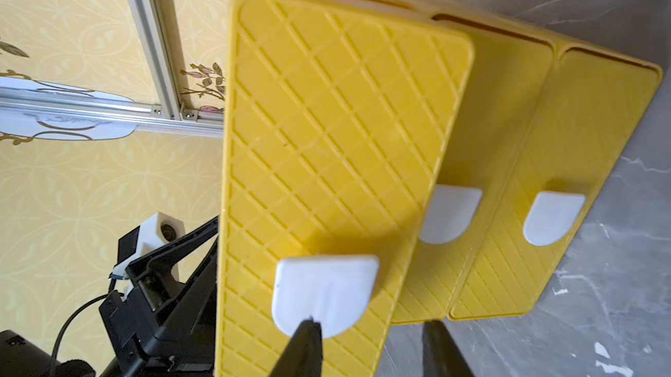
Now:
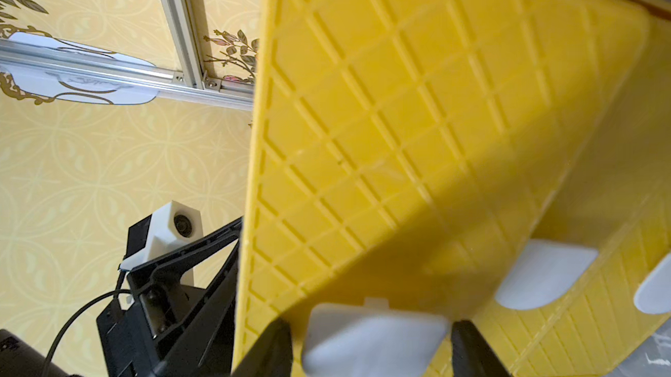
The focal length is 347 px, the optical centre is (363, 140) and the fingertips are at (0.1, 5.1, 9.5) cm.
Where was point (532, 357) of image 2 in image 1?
[463, 296]
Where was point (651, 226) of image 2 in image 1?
[526, 177]
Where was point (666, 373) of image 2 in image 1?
[566, 299]
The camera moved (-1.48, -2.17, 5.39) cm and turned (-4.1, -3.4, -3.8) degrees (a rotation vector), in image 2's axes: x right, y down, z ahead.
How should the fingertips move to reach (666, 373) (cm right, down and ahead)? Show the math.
Same point in image 1: (566, 299)
Lens distortion: small
Corrected for the turn = (566, 299) rotated by (4.1, 3.4, 3.8) degrees = (577, 289)
Disparity in x = 577 − 666 = -89 px
Pixels from centre = 577 − 363 = 214 px
Depth = (focal length × move right − pixels from centre × move ahead) ÷ disparity = (347 × (-1.48) − 214 × 5.39) ÷ (-89) = (-513.56 − 1153.46) ÷ (-89) = -1667.02 ÷ (-89) = 18.7 cm
Right of the camera ≈ 16.4 cm
Down from the camera ≈ 11.8 cm
Offset = (right, down, depth) − fingertips = (16.4, 11.8, 18.7) − (0.1, 5.1, 9.5) = (16.3, 6.7, 9.2) cm
Between the fingers? no
